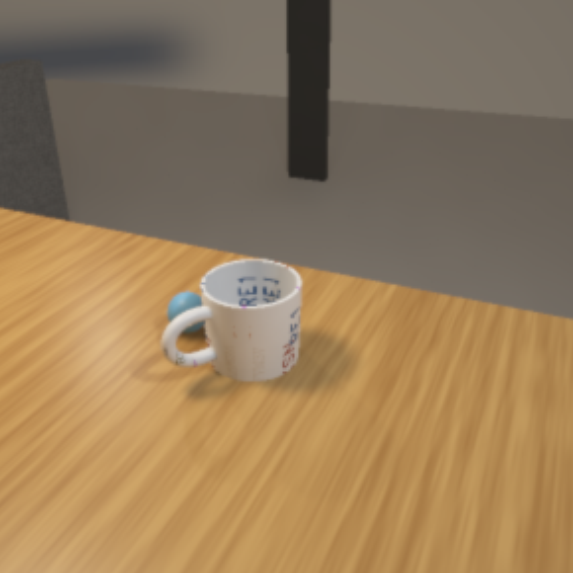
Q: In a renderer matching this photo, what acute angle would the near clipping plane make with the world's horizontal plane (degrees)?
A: 61°
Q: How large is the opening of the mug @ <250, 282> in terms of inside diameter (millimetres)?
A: 67mm
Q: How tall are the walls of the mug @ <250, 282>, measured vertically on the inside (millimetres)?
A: 54mm
